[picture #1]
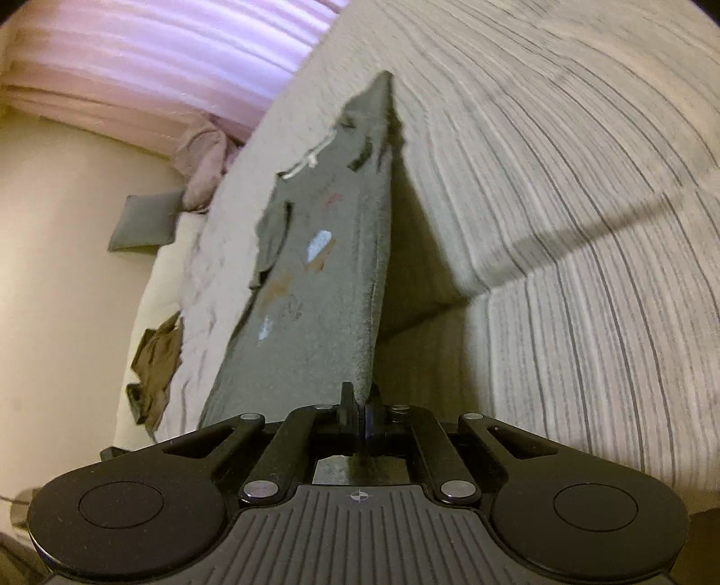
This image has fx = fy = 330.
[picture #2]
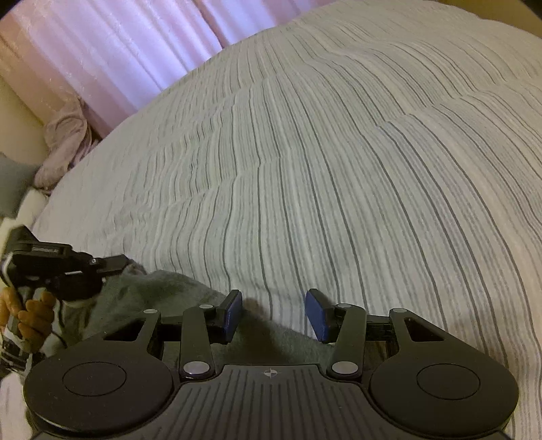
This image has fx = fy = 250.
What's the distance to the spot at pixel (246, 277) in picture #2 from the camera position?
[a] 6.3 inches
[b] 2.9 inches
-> [a]
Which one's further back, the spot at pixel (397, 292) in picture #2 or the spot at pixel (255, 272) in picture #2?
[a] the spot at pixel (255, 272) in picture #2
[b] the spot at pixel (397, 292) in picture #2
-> [a]
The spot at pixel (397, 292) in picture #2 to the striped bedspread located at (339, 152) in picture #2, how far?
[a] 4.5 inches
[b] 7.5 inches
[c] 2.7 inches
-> [a]
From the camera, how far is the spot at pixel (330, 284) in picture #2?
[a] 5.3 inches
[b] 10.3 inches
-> [a]
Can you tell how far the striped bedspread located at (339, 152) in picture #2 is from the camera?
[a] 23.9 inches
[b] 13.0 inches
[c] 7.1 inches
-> [c]
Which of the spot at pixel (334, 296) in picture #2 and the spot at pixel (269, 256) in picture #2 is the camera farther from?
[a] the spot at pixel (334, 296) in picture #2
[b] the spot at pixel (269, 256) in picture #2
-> [b]
